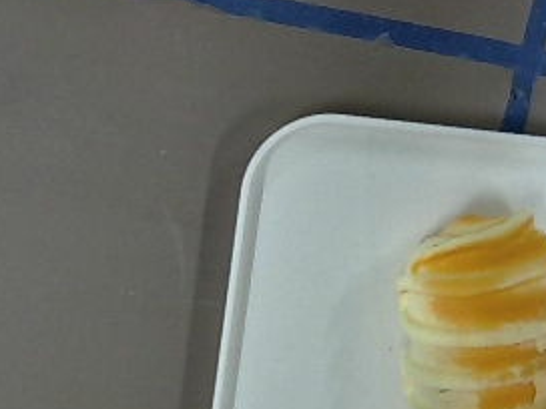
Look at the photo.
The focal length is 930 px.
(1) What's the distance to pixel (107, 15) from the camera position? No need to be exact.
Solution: Approximately 14 in.
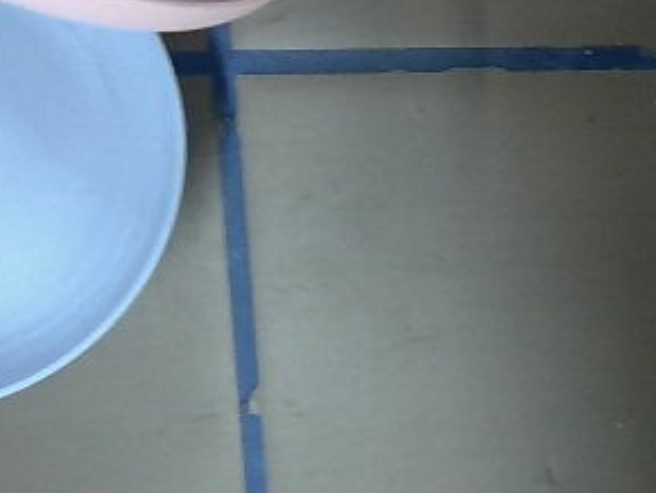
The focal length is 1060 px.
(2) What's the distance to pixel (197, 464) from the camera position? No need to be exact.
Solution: Approximately 20 in.
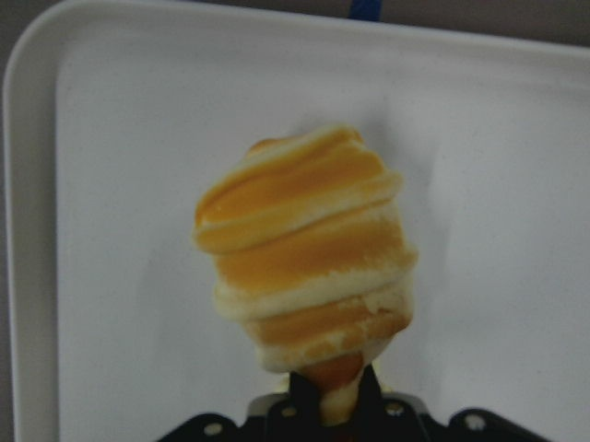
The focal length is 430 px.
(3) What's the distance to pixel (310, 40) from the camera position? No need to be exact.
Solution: Approximately 5 in.
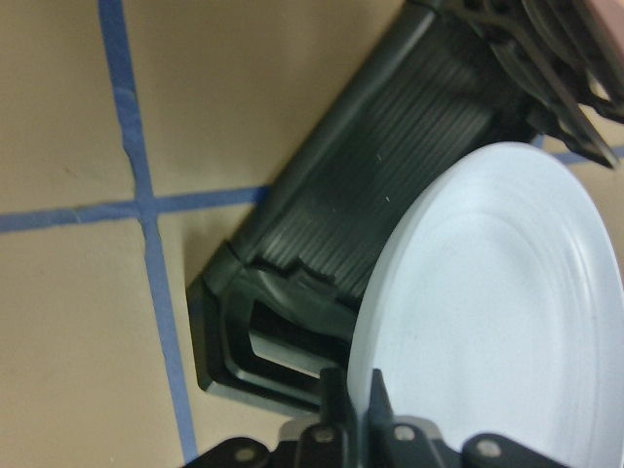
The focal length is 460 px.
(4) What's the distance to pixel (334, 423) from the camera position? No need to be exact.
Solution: Approximately 4 in.
